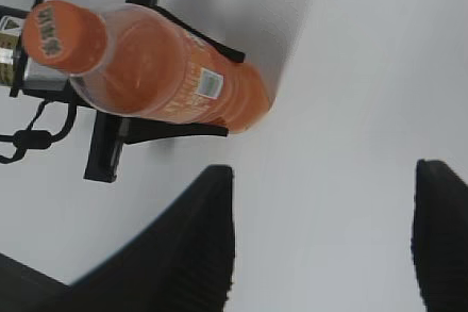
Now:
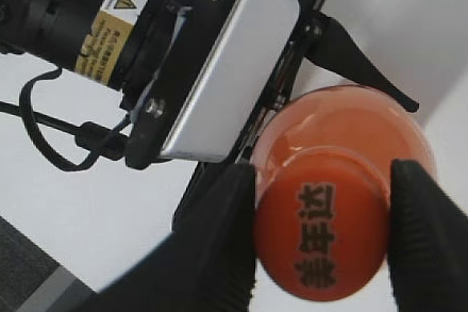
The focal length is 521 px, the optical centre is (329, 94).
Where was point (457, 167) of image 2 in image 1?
[308, 102]
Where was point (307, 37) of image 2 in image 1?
hidden
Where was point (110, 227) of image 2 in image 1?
[70, 234]
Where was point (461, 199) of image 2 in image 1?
[317, 124]
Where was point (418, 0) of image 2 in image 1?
out of view
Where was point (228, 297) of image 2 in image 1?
on the gripper
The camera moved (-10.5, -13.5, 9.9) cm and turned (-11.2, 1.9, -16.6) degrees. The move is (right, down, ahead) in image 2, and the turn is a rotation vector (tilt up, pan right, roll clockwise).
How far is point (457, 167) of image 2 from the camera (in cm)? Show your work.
In image 1: (308, 102)
Lens distortion: small
With the camera's turn undone = (308, 102) rotated by (11.2, -1.9, 16.6) degrees = (304, -9)
Parallax in y = -9 − 167 = -176 px
Pixels from centre = -9 − 94 = -103 px
Depth = (focal length × move down − pixels from centre × move ahead) ÷ parallax = (521 × (-13.5) − (-103) × 9.9) ÷ (-176) = (-7033.5 − (-1019.7)) ÷ (-176) = -6013.8 ÷ (-176) = 34.2 cm
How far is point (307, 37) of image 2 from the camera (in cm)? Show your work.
In image 1: hidden, so can't triangulate
Depth ≈ 25.8 cm
